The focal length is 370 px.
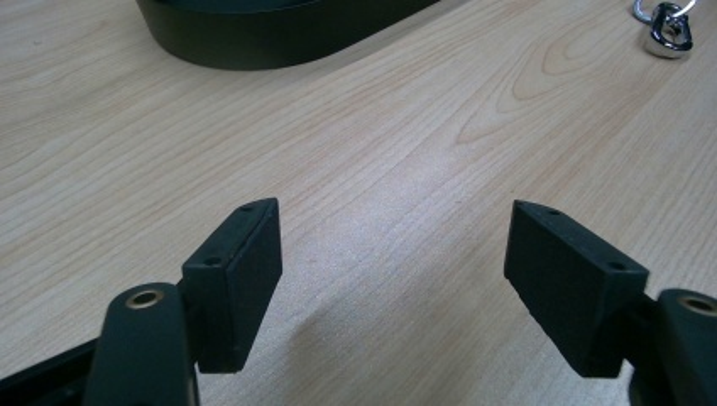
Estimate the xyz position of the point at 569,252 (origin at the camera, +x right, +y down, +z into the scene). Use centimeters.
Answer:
(4.2, 1.0, 7.3)

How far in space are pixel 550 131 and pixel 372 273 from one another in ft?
0.36

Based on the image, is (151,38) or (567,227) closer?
(567,227)

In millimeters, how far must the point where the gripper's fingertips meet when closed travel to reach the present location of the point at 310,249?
34

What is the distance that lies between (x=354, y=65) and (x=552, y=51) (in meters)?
0.11

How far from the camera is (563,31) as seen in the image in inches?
8.60

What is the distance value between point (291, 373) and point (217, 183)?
82 millimetres

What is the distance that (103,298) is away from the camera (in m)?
0.12

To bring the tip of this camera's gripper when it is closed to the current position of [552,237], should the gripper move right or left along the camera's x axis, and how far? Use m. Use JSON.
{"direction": "right", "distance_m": 0.032}

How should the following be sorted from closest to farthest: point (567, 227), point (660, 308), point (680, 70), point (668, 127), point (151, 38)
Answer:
point (660, 308) < point (567, 227) < point (668, 127) < point (680, 70) < point (151, 38)

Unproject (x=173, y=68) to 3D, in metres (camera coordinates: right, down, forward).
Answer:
(-0.101, -0.074, 0.200)

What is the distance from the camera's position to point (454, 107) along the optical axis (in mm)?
178

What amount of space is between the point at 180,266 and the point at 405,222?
8.2cm

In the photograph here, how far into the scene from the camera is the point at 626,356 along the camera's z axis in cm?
6.6

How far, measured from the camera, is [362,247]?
133 mm

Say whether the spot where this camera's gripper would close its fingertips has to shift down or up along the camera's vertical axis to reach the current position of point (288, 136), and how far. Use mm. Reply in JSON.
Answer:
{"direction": "up", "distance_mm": 38}

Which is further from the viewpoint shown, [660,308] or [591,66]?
[591,66]

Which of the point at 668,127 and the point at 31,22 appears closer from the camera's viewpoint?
the point at 668,127

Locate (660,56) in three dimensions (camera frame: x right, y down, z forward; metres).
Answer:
(0.167, -0.081, 0.201)

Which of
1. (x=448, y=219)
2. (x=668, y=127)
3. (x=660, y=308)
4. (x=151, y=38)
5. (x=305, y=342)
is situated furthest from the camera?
(x=151, y=38)

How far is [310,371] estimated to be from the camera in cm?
10.8

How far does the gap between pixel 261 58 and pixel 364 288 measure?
136 mm

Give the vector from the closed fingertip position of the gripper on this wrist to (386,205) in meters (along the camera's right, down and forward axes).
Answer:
(0.001, -0.007, 0.030)

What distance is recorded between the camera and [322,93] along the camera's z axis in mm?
186

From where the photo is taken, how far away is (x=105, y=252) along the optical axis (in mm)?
133

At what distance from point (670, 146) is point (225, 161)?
0.641ft

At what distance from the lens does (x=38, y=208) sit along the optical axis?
0.473 ft
